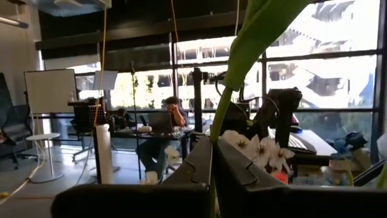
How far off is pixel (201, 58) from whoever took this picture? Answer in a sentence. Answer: The estimated depth of pixel (201, 58) from the camera is 3.47 metres.
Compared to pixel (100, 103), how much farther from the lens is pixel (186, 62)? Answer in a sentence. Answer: Compared with pixel (100, 103), pixel (186, 62) is farther from the lens by 1.27 metres.
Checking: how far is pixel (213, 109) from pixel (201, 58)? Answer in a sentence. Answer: Going straight from pixel (213, 109) to pixel (201, 58) covers 1.00 metres.
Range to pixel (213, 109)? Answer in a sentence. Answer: In camera coordinates, pixel (213, 109) has a depth of 3.05 metres.
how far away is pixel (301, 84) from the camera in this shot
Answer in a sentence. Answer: Pixel (301, 84) is at a depth of 3.10 metres.
